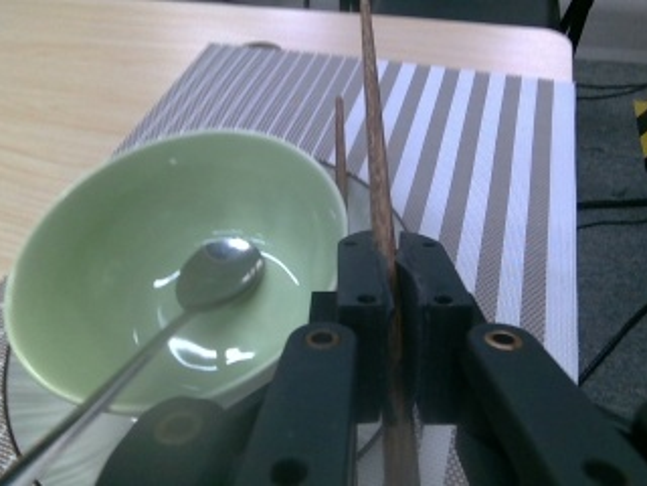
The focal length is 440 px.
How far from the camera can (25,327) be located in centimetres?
15.1

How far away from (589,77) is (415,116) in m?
1.335

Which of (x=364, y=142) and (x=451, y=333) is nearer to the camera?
(x=451, y=333)

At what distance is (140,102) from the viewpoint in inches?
13.66

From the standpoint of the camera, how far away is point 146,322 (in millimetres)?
202

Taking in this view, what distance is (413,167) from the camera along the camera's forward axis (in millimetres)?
272

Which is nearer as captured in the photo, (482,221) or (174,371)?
(174,371)

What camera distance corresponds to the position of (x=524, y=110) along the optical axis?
0.292 metres

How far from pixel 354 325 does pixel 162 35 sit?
16.47 inches

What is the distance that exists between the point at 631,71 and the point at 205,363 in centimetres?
161.4

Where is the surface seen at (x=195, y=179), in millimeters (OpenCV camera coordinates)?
(-58, -29, 204)

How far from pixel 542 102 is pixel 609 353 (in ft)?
2.355

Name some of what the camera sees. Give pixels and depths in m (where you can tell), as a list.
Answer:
- green bowl (124, 252): 0.200 m
- metal spoon (215, 270): 0.204 m
- brown chopstick (379, 152)

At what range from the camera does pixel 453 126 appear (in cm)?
29.0

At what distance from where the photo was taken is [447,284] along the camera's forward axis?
82mm

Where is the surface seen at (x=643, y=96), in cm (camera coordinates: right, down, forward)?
(94.2, -43.1, 123.0)

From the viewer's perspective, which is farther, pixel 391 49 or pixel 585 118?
pixel 585 118

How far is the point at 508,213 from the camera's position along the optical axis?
9.51 inches
